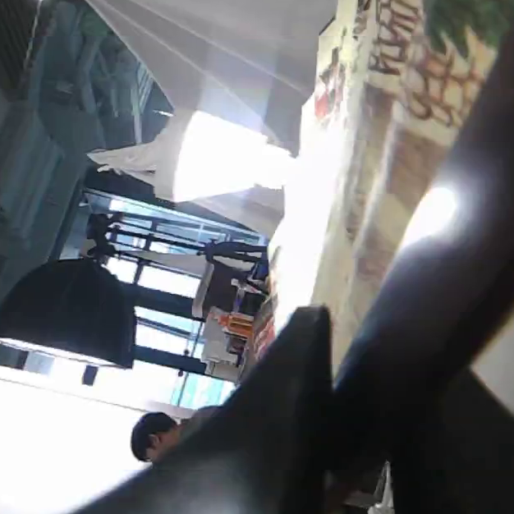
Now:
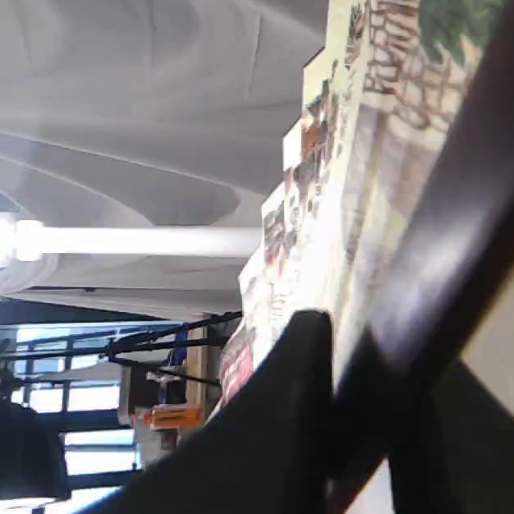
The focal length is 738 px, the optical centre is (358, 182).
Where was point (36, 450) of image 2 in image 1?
[113, 316]
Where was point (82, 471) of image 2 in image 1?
[146, 345]
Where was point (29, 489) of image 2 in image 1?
[98, 350]
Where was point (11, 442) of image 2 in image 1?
[91, 302]
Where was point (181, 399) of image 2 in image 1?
[255, 310]
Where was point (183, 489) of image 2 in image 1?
on the gripper
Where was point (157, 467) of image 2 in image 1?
on the gripper
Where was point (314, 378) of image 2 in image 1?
on the gripper
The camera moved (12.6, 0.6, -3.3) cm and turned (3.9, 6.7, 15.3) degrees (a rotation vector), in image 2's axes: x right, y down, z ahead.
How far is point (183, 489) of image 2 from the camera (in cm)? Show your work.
In image 1: it moves with the camera, so can't triangulate
Depth: about 6.5 cm
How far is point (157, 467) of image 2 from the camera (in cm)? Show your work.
In image 1: it moves with the camera, so can't triangulate
Depth: about 7.0 cm
